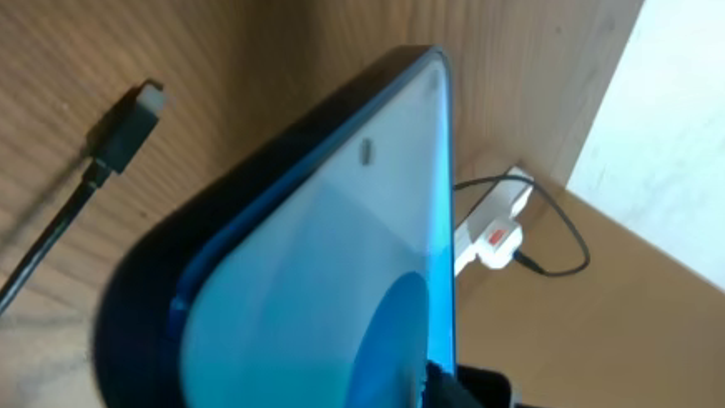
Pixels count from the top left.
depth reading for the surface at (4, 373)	20 cm
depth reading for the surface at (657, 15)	59 cm
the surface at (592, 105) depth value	74 cm
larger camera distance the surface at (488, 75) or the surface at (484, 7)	the surface at (488, 75)
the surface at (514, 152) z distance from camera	58 cm
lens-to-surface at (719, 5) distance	53 cm
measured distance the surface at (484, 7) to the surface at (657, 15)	38 cm
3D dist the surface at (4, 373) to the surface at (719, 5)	64 cm
